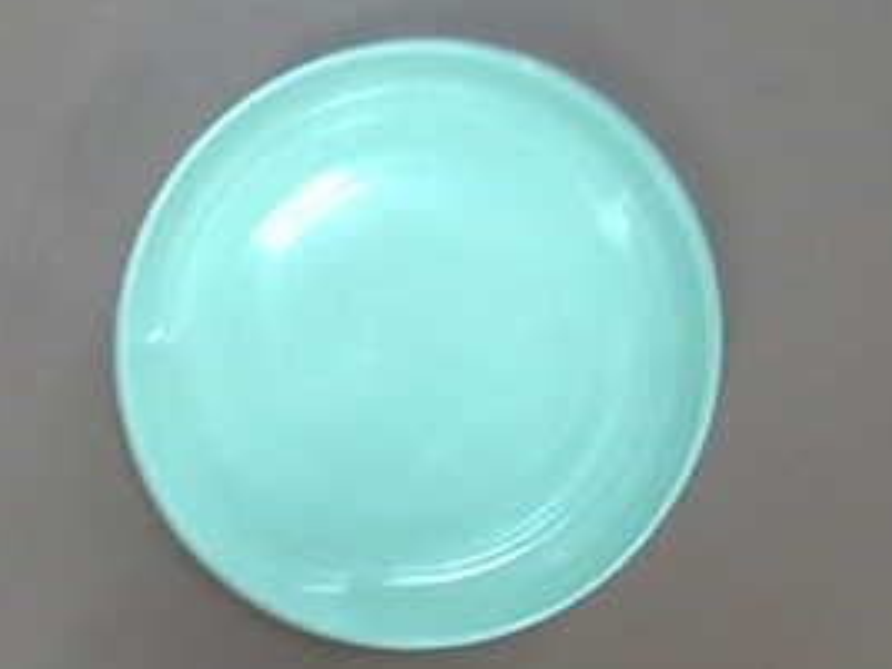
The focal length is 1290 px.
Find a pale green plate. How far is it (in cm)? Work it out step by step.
Location: (421, 334)
Endpoints: (419, 41), (419, 647)
Apparent span = 647 − 41 = 606 px
True span ≈ 19.8 cm
Distance from the camera = focal length × true span ÷ apparent span = 1290 × 19.8 ÷ 606 = 42.1 cm
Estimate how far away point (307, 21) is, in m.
0.42
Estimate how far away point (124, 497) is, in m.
0.45
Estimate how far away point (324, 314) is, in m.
0.44
